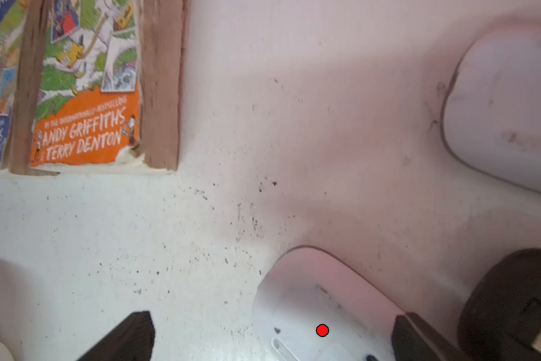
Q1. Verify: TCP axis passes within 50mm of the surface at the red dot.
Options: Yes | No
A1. Yes

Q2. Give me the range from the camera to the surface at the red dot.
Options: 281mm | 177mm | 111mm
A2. 111mm

